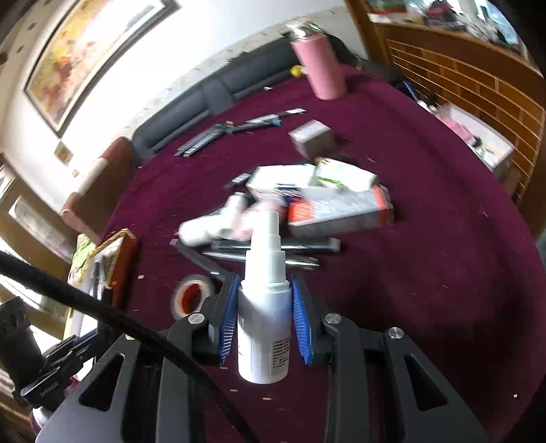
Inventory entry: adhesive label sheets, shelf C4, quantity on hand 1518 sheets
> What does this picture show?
A gripper with dark jaws is holding a white plastic bottle over a dark maroon surface scattered with small items.
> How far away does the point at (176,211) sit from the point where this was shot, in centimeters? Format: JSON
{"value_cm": 38.3}
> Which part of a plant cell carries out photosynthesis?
The chloroplast
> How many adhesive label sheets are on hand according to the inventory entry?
There are 1518 sheets on hand.
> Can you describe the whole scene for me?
A dark maroon surface fills most of the view, with pens, small boxes, a roll of tape and other small items spread across it. In front, a black gripper with bluish jaws holds a white bottle upright. Behind the surface there is dark seating against a white wall with a framed picture, and a pink cylindrical container stands near the far edge.
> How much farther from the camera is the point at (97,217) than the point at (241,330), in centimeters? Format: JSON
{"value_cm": 105.3}
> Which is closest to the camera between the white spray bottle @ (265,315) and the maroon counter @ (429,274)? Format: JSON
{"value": "white spray bottle"}
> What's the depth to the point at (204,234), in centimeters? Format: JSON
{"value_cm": 25.9}
